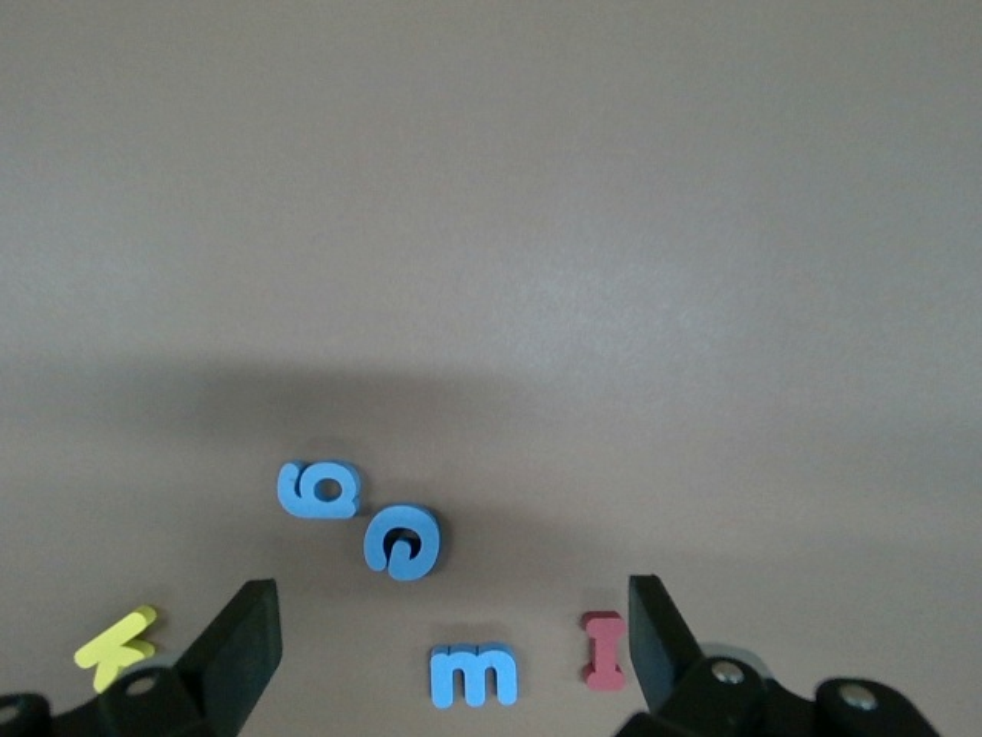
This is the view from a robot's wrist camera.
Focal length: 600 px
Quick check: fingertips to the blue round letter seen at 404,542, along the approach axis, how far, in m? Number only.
0.084
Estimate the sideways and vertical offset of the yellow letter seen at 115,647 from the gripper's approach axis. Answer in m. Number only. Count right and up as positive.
-0.146, -0.064
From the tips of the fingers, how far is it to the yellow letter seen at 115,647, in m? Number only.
0.176
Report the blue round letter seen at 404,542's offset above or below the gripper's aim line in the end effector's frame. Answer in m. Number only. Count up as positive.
-0.022
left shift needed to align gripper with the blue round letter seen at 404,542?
yep
